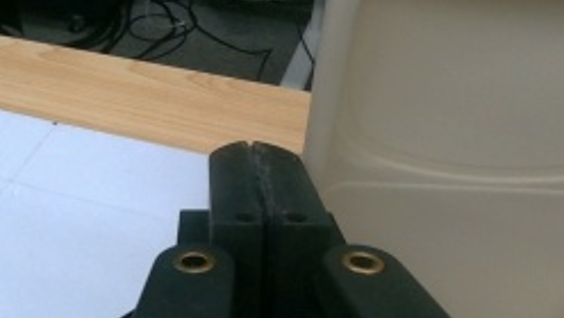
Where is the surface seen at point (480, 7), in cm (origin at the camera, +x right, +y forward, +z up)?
(3.2, 8.5, 2.4)

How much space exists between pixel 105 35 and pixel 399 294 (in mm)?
1684

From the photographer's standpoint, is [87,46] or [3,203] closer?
[3,203]

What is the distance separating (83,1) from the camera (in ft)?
4.995

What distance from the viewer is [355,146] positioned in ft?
0.321

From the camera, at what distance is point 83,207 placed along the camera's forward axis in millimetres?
238

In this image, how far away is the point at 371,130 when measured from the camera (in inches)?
3.79

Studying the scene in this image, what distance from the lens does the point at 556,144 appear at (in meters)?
0.099

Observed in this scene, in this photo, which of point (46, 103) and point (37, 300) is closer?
point (37, 300)

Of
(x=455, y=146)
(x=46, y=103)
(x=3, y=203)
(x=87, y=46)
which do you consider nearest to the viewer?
(x=455, y=146)

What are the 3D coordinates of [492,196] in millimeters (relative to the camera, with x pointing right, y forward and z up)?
(41, 105, -8)

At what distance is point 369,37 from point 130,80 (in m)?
0.288

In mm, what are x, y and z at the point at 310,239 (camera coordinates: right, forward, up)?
(4, 79, -13)

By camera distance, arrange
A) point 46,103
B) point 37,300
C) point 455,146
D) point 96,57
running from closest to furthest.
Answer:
point 455,146 → point 37,300 → point 46,103 → point 96,57

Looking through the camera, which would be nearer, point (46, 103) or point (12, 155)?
point (12, 155)

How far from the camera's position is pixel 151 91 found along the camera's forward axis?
13.22 inches

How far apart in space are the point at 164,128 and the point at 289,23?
1.462 metres

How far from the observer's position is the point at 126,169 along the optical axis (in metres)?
0.260

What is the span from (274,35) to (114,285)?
1.505 metres

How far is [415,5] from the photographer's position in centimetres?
8.4

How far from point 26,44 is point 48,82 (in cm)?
6.2

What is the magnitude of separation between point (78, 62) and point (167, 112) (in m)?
0.093

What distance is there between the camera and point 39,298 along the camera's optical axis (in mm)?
201
